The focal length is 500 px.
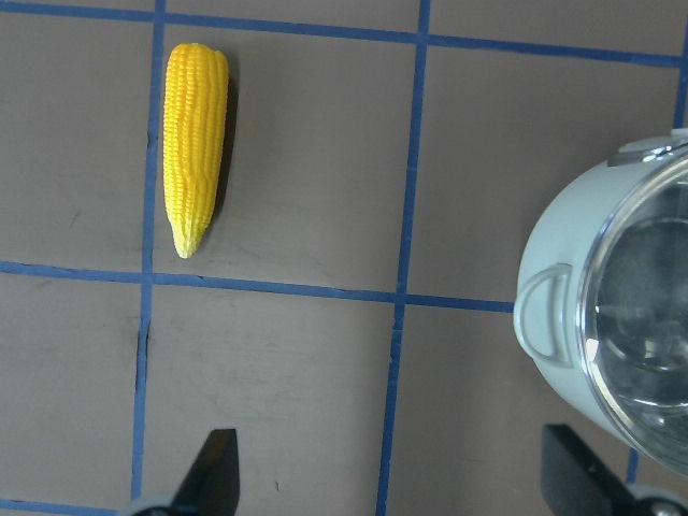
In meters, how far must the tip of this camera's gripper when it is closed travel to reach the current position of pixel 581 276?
0.234

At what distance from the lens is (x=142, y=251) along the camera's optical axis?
1.540 ft

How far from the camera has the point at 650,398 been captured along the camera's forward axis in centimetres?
41.7

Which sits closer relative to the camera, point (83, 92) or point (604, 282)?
point (604, 282)

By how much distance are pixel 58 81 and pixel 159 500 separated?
0.407m

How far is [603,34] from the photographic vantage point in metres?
0.450

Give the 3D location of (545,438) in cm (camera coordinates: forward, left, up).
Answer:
(14.3, -5.7, -5.2)

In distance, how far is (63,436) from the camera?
48.3cm

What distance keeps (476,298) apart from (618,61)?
25.1 cm

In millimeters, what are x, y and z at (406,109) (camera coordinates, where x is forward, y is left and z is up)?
(457, -53, 136)

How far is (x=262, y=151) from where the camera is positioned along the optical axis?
0.462m

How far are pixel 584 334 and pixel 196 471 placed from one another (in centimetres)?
29.1

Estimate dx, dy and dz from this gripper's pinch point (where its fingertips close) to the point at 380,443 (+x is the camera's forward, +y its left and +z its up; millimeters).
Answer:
(321, -18, -122)

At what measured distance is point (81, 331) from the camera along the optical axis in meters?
0.475

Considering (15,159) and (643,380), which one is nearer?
(643,380)

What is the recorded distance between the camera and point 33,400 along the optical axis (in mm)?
480

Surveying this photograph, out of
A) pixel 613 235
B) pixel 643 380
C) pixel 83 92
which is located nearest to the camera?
pixel 613 235

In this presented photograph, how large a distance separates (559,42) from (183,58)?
0.333m

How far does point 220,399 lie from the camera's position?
1.571 ft

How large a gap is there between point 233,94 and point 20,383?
34.5 cm

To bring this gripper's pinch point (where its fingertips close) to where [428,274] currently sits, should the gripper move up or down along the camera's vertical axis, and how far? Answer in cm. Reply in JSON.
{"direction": "up", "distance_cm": 4.2}

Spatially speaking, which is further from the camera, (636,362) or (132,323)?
(132,323)

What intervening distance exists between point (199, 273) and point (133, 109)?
0.537 feet

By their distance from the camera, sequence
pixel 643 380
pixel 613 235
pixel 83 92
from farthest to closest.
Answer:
pixel 83 92
pixel 643 380
pixel 613 235

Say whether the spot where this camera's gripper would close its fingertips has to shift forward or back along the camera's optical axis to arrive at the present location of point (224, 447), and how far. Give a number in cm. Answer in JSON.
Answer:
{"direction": "back", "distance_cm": 2.7}

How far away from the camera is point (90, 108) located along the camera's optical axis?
459 mm

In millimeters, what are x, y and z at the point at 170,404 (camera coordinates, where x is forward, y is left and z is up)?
(480, 172, -143)
